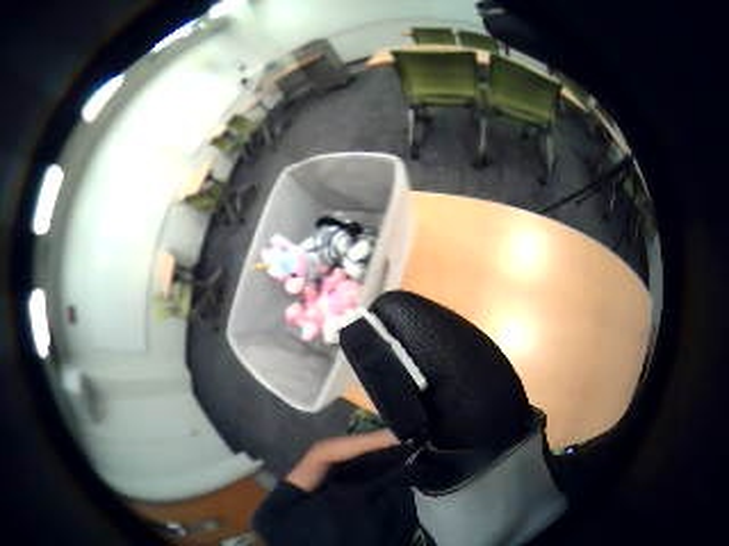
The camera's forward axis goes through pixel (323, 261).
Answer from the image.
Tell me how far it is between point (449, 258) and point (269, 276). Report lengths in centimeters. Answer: My estimate is 35.3 cm.
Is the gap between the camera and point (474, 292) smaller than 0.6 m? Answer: Yes
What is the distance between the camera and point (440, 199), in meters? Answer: It's roughly 0.312 m from the lens.
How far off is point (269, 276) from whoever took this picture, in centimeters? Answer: The depth is 35.9 cm.
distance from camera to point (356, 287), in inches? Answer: 11.0 in, roughly.
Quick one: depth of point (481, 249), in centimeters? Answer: Roughly 25.2 cm.
